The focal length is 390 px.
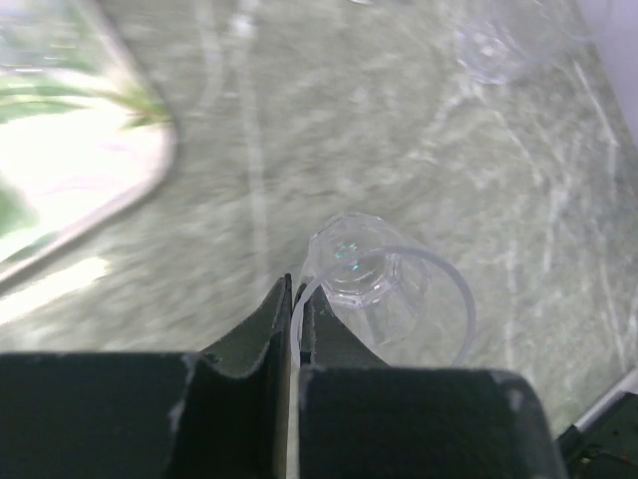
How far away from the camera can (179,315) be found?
25.8 centimetres

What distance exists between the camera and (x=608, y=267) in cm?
39.8

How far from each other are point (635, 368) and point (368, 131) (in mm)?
371

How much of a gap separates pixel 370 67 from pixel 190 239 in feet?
0.66

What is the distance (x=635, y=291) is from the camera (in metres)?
0.41

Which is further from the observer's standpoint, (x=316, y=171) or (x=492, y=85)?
(x=492, y=85)

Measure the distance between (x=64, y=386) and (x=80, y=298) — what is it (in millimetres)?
245

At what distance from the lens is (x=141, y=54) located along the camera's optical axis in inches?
10.35

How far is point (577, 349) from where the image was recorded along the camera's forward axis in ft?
1.23

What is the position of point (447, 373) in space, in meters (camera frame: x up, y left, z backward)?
(-0.011, -0.011, -0.032)

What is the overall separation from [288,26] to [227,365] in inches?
11.75

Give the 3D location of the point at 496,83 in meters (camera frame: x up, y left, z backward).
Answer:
(0.151, -0.170, -0.367)

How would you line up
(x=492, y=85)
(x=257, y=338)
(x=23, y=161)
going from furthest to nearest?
(x=492, y=85) → (x=23, y=161) → (x=257, y=338)

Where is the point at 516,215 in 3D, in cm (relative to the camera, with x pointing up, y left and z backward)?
(2.5, -18.6, -36.2)

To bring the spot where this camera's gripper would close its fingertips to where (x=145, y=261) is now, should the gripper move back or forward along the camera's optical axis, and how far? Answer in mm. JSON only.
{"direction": "forward", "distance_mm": 105}

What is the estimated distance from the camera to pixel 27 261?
22.8cm

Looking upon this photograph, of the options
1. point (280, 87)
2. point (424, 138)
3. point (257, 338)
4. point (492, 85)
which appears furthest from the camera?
point (492, 85)

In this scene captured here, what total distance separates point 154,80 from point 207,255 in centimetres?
12.5

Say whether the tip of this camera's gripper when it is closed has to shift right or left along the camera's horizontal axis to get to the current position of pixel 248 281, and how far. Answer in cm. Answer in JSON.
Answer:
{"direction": "left", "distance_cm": 4.3}

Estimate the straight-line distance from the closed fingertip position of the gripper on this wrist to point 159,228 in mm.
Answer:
150

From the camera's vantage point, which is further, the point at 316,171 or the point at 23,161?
the point at 316,171

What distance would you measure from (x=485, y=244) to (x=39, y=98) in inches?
13.83

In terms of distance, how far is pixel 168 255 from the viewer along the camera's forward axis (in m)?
0.26

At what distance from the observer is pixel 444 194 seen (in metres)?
0.34

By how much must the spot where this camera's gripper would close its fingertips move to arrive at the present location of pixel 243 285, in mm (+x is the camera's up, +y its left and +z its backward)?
(-13, 46, -125)

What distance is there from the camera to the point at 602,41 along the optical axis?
42.5cm
